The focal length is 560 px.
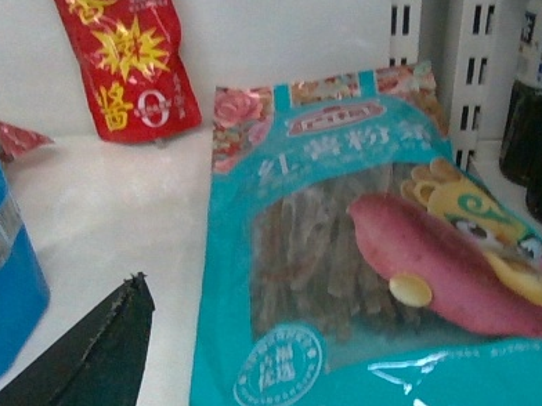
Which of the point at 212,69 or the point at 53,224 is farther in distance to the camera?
the point at 212,69

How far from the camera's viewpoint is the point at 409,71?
502mm

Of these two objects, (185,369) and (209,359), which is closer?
(209,359)

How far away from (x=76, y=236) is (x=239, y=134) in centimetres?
15.4

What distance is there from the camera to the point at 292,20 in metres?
0.490

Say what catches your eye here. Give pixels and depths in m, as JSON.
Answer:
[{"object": "snack bag", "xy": [404, 303], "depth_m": 0.258}]

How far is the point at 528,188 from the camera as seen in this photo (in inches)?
18.88

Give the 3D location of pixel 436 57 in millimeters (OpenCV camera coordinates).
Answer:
(166, -147, 543)

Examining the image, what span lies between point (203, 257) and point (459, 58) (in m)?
0.333

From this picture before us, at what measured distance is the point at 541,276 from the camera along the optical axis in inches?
10.95

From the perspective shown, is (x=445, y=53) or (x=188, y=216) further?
(x=445, y=53)

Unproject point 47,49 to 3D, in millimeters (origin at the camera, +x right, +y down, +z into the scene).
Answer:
(-191, -134, 495)

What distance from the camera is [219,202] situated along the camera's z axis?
385mm

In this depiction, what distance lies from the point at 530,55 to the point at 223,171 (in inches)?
11.00

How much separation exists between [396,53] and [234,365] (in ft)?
1.192

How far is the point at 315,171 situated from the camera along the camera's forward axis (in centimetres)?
36.5

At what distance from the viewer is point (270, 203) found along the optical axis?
36.0 cm

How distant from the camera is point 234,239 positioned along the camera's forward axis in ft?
1.135
